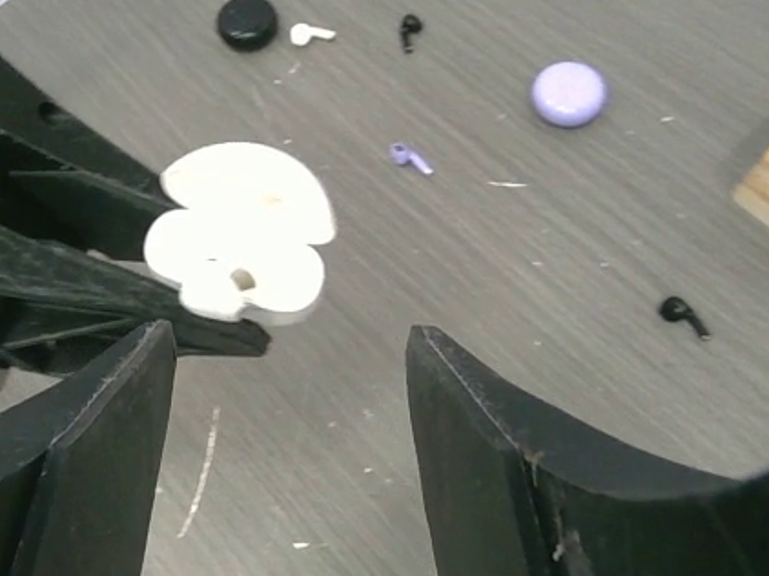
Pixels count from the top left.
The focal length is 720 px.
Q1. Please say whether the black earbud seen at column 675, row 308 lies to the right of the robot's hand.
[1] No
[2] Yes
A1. 2

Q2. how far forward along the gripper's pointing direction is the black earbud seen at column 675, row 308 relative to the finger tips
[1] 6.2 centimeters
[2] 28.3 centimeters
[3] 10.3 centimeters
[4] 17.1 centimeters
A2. 4

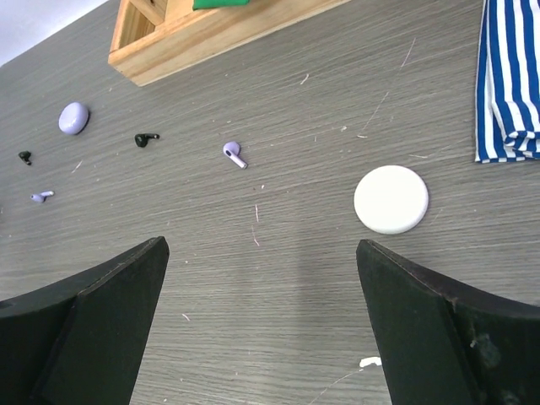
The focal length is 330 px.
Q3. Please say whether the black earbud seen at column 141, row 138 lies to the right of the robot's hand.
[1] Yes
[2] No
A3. 2

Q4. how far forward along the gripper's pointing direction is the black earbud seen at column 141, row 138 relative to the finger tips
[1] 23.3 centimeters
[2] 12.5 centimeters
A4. 1

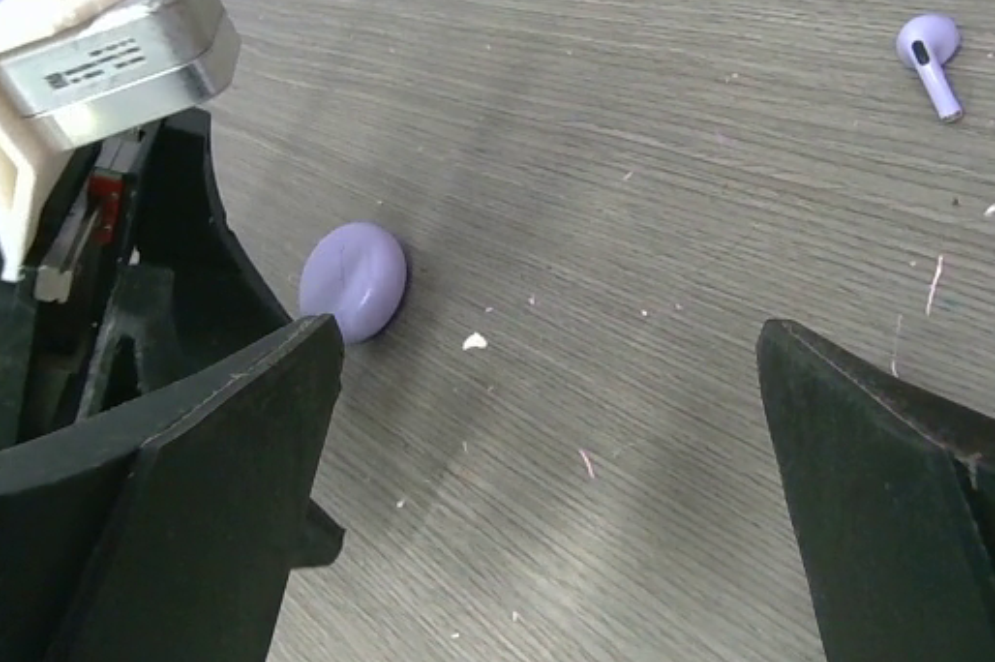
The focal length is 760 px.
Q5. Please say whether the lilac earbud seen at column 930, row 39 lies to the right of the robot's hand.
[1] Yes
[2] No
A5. 1

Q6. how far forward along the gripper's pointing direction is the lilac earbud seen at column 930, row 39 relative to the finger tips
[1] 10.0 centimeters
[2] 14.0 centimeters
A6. 1

